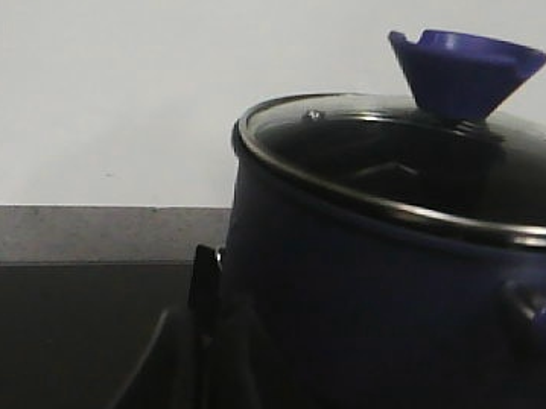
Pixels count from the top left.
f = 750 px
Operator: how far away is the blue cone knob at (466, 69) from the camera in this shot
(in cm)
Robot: The estimated depth of the blue cone knob at (466, 69) from the camera is 27.9 cm.
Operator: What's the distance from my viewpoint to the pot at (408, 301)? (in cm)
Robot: Measured from the camera, the pot at (408, 301) is 26.1 cm away.
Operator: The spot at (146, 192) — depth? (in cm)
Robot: Seen from the camera, the spot at (146, 192) lies at a depth of 58.2 cm.
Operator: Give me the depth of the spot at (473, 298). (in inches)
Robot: From the lens, the spot at (473, 298) is about 10.1 in away.
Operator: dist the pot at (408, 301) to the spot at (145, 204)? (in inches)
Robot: The direct distance between the pot at (408, 301) and the spot at (145, 204) works out to 14.0 in.
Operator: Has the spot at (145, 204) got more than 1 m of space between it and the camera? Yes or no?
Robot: no
